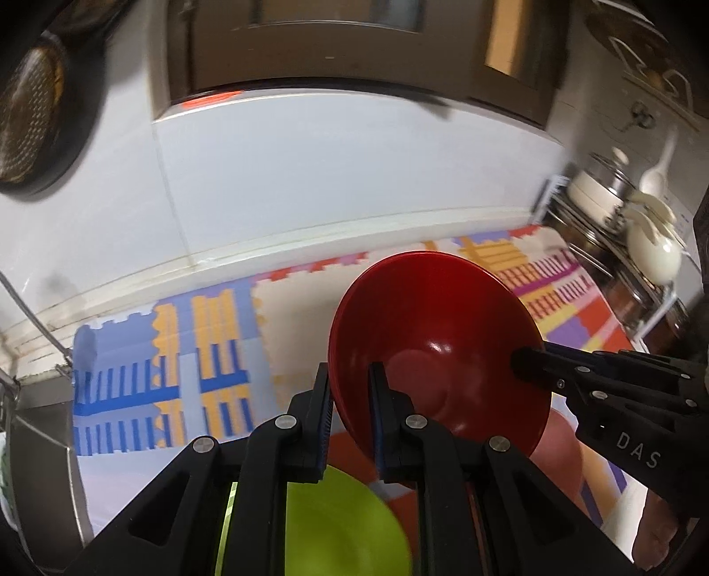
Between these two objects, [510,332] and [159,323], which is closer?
[510,332]

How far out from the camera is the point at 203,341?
0.965 ft

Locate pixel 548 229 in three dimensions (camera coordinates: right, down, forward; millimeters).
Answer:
(457, -168, 496)

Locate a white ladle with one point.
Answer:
(652, 253)

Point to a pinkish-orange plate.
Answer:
(561, 448)

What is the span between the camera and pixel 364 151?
11.89 inches

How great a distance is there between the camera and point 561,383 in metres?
0.091

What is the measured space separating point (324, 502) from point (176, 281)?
31.4 cm

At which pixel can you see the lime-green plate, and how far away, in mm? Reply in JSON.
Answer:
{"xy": [341, 523], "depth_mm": 174}

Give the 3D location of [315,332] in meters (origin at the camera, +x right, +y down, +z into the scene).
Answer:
(-0.042, 0.037, 0.319)

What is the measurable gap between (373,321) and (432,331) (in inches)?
1.68

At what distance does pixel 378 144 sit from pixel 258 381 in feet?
1.029

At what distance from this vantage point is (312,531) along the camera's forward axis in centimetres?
17.2

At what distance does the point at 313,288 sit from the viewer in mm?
356

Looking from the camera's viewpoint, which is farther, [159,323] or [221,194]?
[159,323]

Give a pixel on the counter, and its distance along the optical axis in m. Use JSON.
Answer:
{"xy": [306, 319], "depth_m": 0.329}

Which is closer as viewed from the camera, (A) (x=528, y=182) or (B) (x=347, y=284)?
(B) (x=347, y=284)

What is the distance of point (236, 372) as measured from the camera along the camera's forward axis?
27.5cm

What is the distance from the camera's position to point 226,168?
0.249 meters

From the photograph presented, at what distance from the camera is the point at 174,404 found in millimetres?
237

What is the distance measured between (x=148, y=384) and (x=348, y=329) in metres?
0.283
